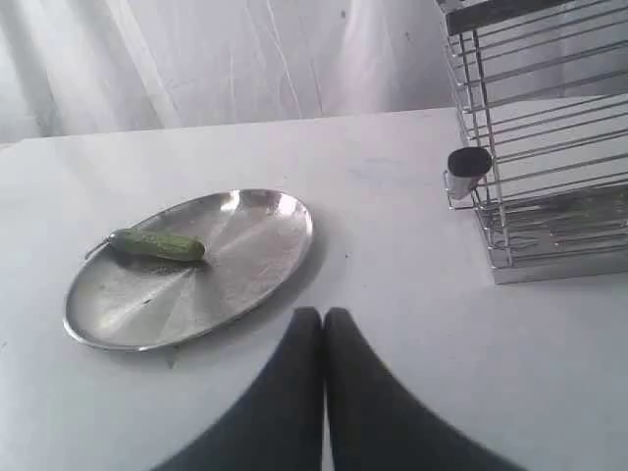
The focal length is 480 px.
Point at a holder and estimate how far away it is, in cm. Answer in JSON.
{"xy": [549, 148], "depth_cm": 58.5}
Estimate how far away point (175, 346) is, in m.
0.423
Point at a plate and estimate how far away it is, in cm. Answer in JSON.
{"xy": [255, 256], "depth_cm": 51.1}
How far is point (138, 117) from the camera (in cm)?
113.4
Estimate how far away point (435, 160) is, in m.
0.634
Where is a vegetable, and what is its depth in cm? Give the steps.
Pixel: (156, 243)
Edge pixels: (153, 257), (157, 232)
Apparent size = sqrt((157 - 153)^2 + (257 - 232)^2) = 25 px
Real size: about 2.9 cm
Distance from the camera = focal length * real size / apparent size = 480 * 2.9 / 25 = 55.7 cm
